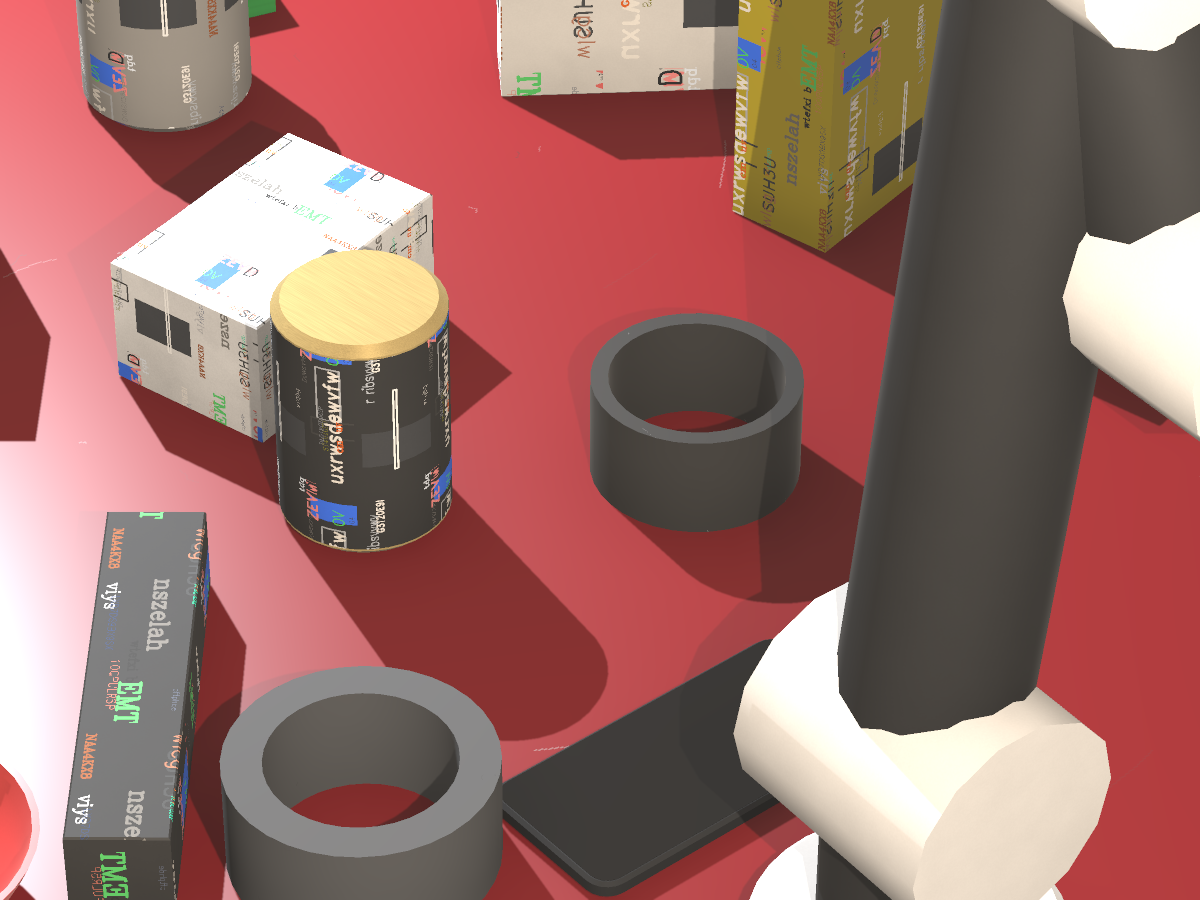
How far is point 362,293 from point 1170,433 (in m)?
0.368

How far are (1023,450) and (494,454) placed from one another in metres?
0.478

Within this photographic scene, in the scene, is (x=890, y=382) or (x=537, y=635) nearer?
(x=890, y=382)

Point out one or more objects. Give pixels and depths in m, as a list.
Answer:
- phone (644, 784): 1.745 m
- can (362, 400): 1.812 m

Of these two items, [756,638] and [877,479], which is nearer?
[877,479]

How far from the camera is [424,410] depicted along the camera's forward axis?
1830 mm

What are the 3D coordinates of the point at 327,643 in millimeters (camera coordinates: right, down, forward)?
(-112, 80, 1822)

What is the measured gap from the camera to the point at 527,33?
2113 millimetres

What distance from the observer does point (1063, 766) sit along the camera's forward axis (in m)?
1.564

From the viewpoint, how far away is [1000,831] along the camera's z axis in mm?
1560

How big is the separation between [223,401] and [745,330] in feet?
0.752

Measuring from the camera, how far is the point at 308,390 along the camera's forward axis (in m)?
1.816

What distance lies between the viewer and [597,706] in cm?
179.3

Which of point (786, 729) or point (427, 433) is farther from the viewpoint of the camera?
point (427, 433)

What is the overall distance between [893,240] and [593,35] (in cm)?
18.6

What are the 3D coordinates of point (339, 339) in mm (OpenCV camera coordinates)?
(-106, -45, 1802)

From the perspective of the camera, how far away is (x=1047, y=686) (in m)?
1.804

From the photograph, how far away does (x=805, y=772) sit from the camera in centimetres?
157.8
